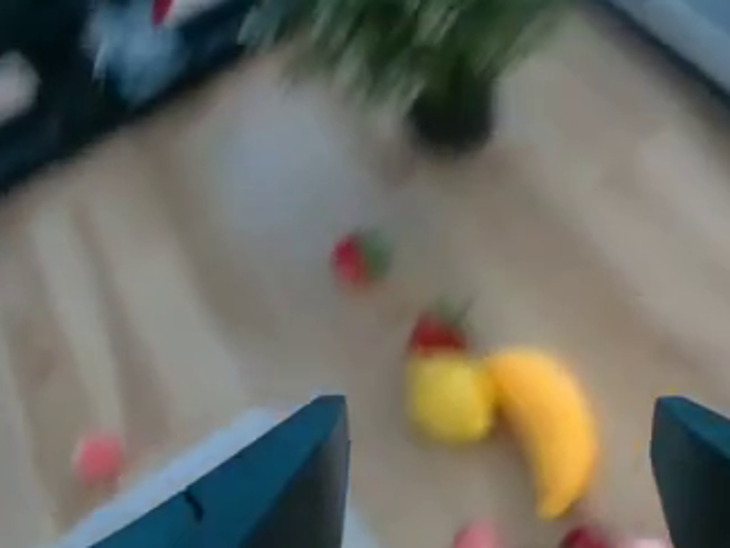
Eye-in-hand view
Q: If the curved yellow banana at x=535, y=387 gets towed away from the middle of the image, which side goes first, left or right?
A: right
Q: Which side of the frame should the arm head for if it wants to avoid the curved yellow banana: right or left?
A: left
